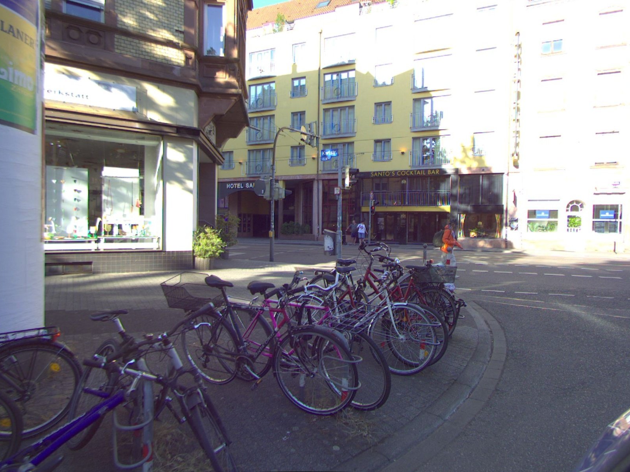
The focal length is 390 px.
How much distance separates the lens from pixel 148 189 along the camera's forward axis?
10.2m

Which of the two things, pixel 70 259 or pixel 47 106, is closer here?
pixel 47 106

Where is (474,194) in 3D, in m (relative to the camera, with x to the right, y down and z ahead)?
(11.02, -2.82, 27.35)

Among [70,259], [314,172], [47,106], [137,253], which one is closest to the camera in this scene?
[47,106]

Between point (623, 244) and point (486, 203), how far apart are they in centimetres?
795

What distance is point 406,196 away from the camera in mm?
28214

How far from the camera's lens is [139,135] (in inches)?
401

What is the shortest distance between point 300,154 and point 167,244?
78.2 ft

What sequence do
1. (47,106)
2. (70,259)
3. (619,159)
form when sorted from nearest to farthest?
(47,106)
(70,259)
(619,159)

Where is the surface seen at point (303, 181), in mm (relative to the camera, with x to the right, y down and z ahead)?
(-1020, -4623, 34320)

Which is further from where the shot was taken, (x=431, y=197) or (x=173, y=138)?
(x=431, y=197)

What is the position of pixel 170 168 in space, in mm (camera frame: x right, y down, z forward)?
(-3546, -1589, 9487)

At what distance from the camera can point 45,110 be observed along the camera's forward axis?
3.46 m

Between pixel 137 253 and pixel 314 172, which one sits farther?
pixel 314 172

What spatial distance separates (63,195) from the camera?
904 centimetres

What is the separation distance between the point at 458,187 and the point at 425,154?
10.6 ft

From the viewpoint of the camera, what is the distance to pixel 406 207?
92.7ft

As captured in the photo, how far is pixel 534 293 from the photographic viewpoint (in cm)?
874

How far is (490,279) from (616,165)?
65.0ft

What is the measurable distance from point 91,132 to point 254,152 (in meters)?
24.3

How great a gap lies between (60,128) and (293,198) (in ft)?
100

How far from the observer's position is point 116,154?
1293 centimetres

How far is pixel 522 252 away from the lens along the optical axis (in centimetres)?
2146
